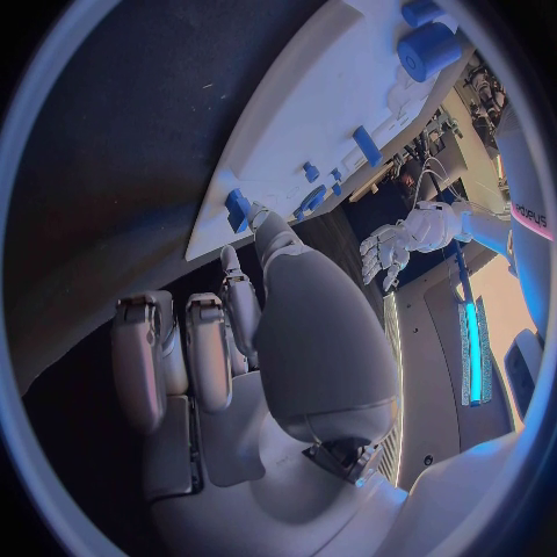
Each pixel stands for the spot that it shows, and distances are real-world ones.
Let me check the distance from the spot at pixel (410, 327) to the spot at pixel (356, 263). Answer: About 1019 millimetres apart.
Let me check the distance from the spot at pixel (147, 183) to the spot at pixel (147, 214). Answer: About 22 millimetres apart.
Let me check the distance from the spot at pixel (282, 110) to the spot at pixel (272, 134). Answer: About 13 millimetres apart.
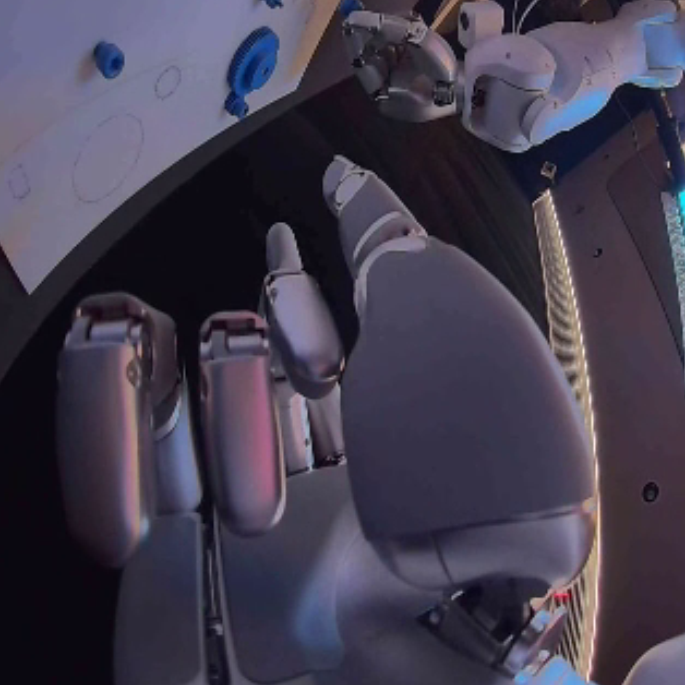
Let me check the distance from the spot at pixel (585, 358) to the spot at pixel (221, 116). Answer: About 1771 millimetres apart.
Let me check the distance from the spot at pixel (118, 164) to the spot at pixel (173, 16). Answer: About 101 millimetres apart.
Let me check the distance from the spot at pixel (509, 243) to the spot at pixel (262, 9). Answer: About 1765 millimetres apart.
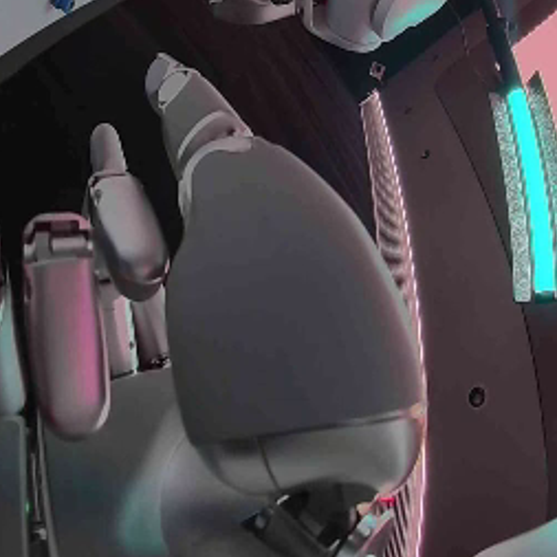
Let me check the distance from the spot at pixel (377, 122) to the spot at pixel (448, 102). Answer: About 654 millimetres apart.
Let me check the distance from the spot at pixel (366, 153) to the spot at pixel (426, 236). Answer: About 919 millimetres apart.
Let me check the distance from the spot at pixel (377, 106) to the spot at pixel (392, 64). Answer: About 408 millimetres apart.
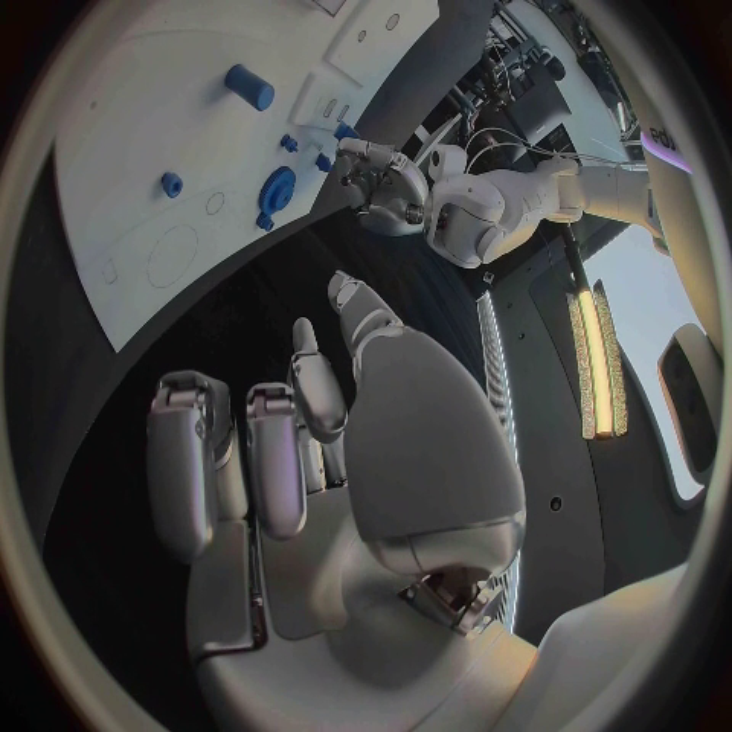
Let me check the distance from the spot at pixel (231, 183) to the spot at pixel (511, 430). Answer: About 1740 millimetres apart.
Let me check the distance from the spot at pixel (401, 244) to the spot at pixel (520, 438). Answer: About 1456 millimetres apart.
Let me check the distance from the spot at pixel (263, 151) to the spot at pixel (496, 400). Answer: About 1883 millimetres apart.
